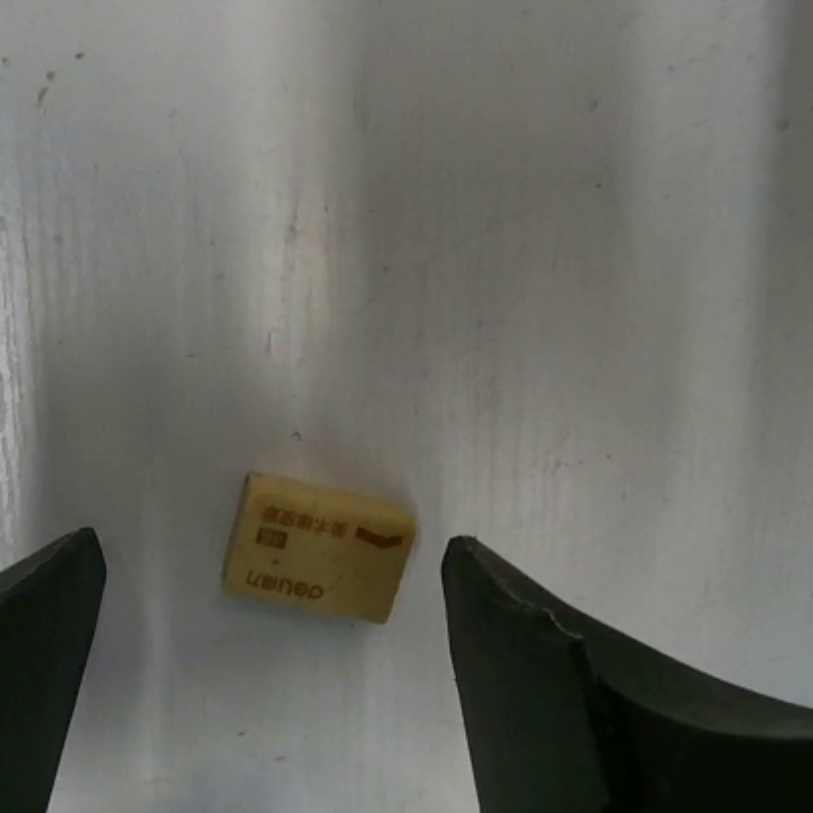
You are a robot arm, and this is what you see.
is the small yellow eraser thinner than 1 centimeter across No.
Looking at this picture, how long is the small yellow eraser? Best guess, 3.3 centimeters.
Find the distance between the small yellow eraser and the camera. I'd estimate 14.4 centimeters.
